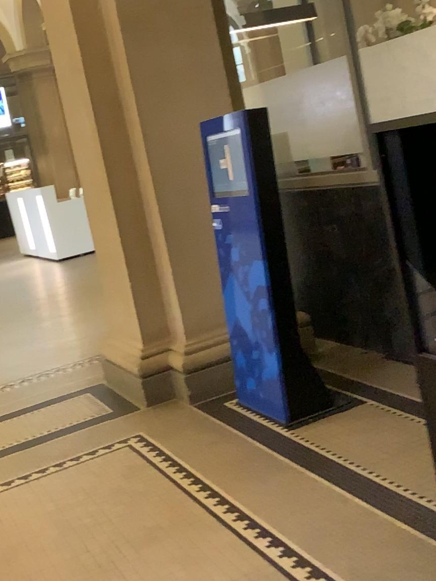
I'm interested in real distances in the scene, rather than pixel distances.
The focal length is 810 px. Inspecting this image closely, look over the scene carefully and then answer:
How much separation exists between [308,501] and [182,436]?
97cm

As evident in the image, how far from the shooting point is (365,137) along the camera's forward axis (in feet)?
13.4

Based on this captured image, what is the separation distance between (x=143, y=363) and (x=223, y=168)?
1.32 metres

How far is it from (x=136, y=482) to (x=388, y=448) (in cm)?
101

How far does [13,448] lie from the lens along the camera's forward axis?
4.06 metres

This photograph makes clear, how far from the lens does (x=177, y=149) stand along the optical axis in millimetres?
4242

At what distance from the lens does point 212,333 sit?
13.9 ft

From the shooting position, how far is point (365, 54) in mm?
4056

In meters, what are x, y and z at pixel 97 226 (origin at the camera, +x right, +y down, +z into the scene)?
(-0.67, -0.36, 4.46)

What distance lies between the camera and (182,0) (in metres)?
4.17

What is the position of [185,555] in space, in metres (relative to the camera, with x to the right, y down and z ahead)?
(-0.11, 0.85, 2.70)

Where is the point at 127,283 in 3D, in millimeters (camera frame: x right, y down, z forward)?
(-489, -37, 4411)

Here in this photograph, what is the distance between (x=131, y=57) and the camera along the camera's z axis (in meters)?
4.08

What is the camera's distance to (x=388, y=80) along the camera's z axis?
3.87 meters

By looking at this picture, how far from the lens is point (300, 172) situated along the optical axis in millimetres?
4714
